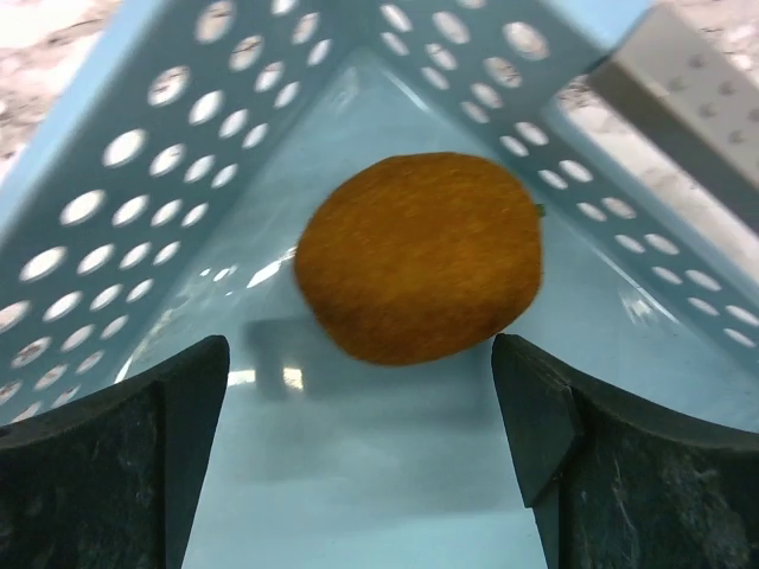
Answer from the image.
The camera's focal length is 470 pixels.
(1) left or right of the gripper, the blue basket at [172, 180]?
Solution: Left for the blue basket at [172, 180].
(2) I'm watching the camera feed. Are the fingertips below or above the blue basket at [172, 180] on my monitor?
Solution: The fingertips appear below the blue basket at [172, 180] in the picture.
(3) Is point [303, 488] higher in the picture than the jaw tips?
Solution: No.
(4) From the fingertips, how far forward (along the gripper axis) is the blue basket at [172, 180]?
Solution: About 11 millimeters, forward only.
